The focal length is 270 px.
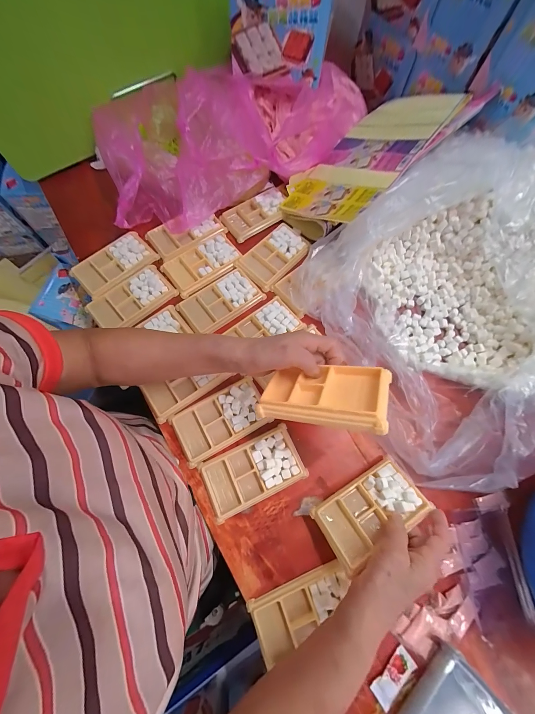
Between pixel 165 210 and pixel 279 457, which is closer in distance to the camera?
pixel 279 457

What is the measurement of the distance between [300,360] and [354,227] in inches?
10.22

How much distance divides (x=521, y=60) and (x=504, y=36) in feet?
0.162

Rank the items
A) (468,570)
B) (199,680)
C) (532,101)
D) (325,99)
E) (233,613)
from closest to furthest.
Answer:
(468,570) < (532,101) < (325,99) < (199,680) < (233,613)

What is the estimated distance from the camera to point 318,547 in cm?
35.4

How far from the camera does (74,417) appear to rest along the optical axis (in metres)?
0.231

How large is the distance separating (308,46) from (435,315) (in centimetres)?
54.0

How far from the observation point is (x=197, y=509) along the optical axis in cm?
36.9

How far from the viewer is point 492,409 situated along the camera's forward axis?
1.252 feet

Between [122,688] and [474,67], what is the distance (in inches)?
35.71

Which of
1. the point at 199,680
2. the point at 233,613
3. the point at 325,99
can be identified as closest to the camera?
the point at 325,99

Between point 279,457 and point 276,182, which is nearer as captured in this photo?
point 279,457

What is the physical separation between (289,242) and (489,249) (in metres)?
0.341

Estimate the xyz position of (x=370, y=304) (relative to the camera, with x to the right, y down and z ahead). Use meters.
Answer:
(0.181, -0.093, 0.473)

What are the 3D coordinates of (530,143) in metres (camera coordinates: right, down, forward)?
(0.446, -0.361, 0.457)

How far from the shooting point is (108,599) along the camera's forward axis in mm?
182

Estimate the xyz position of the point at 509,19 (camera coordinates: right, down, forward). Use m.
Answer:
(0.373, -0.520, 0.415)

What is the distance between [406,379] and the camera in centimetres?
40.7

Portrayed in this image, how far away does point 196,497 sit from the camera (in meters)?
0.374

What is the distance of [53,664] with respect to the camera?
149 mm

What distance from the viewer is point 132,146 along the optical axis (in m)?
0.464

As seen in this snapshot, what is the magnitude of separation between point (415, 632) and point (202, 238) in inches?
26.00

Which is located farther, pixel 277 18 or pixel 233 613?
pixel 233 613
